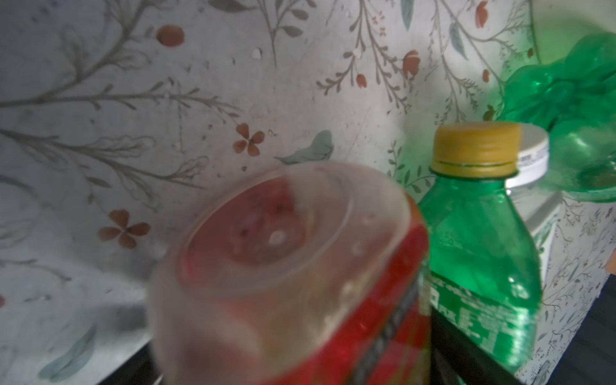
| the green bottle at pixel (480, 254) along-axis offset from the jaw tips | 0.8 cm. |
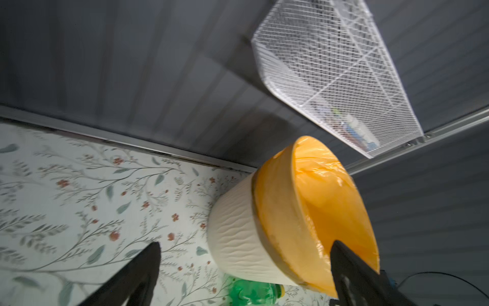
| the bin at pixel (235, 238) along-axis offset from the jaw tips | 17.4 cm. |
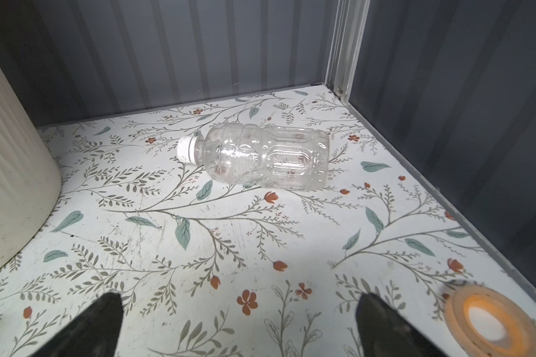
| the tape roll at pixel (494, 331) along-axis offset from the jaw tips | 3.9 cm. |
